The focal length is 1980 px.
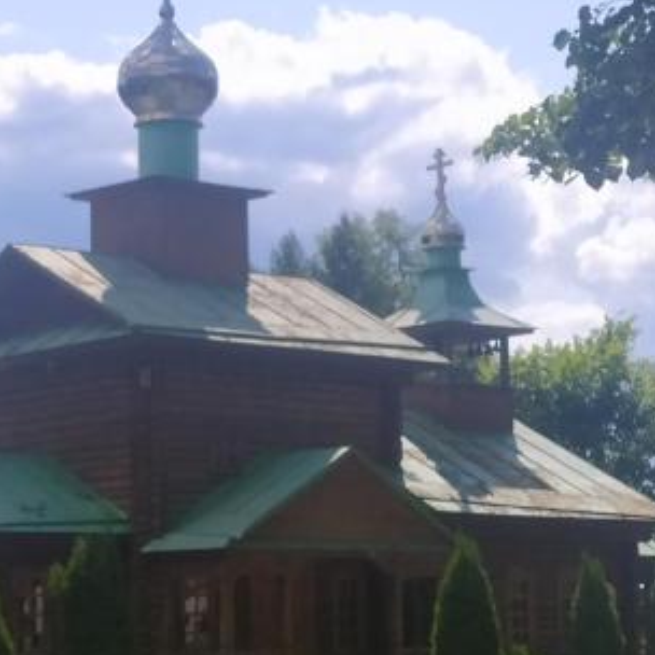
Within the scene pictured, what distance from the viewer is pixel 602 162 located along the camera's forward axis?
29.5 feet

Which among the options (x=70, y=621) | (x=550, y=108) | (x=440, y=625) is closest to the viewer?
(x=550, y=108)

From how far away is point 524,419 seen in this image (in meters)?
57.7

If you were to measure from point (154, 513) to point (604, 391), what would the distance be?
109 ft

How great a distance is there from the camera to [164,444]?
2671cm

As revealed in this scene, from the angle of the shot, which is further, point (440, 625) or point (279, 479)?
point (279, 479)

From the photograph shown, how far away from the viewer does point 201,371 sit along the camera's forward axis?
89.9 feet

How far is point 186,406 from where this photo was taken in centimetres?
2717

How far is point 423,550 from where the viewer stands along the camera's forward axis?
27.1 metres

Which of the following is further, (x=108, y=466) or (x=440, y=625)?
(x=108, y=466)

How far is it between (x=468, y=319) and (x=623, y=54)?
27.8 m

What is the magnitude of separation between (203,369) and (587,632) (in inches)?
290

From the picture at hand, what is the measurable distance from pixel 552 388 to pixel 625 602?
2358 cm

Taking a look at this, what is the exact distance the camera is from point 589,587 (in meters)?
30.2

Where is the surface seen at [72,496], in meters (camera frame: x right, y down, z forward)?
(-3.49, 2.31, 27.02)

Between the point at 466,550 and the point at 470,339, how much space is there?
18046 millimetres

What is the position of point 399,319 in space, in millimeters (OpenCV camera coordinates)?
(1351, -139, 37273)

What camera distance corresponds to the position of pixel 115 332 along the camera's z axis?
2654 cm

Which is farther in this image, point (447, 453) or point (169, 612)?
point (447, 453)

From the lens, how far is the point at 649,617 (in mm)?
32394

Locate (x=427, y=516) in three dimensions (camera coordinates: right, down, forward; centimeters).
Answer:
(138, 259, 2722)

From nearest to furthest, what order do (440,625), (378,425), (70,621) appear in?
(440,625)
(70,621)
(378,425)

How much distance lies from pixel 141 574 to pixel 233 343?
3.38m
